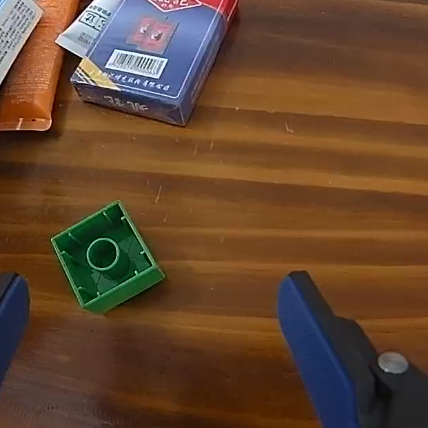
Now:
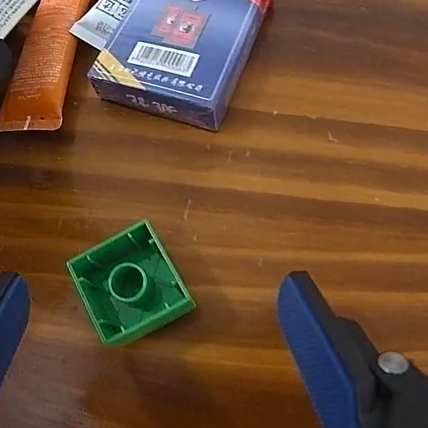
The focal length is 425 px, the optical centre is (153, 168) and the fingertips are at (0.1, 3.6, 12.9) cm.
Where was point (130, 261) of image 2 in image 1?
[105, 236]
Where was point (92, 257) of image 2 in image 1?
[72, 234]
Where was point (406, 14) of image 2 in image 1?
[366, 16]
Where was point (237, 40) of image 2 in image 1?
[202, 45]
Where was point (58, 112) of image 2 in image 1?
[47, 114]
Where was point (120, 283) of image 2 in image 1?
[97, 256]
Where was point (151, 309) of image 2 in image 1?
[125, 279]
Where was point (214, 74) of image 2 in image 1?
[180, 76]
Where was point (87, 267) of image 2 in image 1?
[68, 243]
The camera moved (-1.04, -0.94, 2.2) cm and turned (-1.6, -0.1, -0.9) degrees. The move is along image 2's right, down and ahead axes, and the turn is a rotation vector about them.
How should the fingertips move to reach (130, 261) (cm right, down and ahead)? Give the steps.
Same point in image 1: (105, 236)
Lens distortion: small
With the camera's turn undone = (105, 236) rotated by (1.6, 0.1, 0.9) degrees = (105, 223)
Parallax in y = 223 − 261 = -38 px
Pixels from centre = 223 − 168 = 55 px
Depth = (focal length × move down − pixels from centre × move ahead) ÷ parallax = (425 × (-0.94) − 55 × 2.2) ÷ (-38) = (-399.5 − 121) ÷ (-38) = -520.5 ÷ (-38) = 13.7 cm
Right of the camera = (x − centre x) × depth ÷ focal length = (130 − 153) × 13.7 ÷ 425 = -0.7 cm
Down from the camera = (y − centre y) × depth ÷ focal length = (261 − 168) × 13.7 ÷ 425 = 3.0 cm
From the fingertips = (right, down, depth) − fingertips = (-0.7, 3.0, 13.7) − (0.1, 3.6, 12.9) = (-0.8, -0.6, 0.8) cm
Between the fingers? maybe
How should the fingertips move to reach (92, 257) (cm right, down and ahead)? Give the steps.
Same point in image 1: (72, 234)
Lens distortion: small
With the camera's turn undone = (72, 234) rotated by (1.6, 0.1, 0.9) degrees = (72, 221)
Parallax in y = 221 − 257 = -36 px
Pixels from centre = 221 − 168 = 53 px
Depth = (focal length × move down − pixels from centre × move ahead) ÷ parallax = (425 × (-0.94) − 53 × 2.2) ÷ (-36) = (-399.5 − 116.6) ÷ (-36) = -516.1 ÷ (-36) = 14.3 cm
Right of the camera = (x − centre x) × depth ÷ focal length = (92 − 153) × 14.3 ÷ 425 = -2.1 cm
Down from the camera = (y − centre y) × depth ÷ focal length = (257 − 168) × 14.3 ÷ 425 = 3.0 cm
From the fingertips = (right, down, depth) − fingertips = (-2.1, 3.0, 14.3) − (0.1, 3.6, 12.9) = (-2.2, -0.6, 1.4) cm
Between the fingers? no
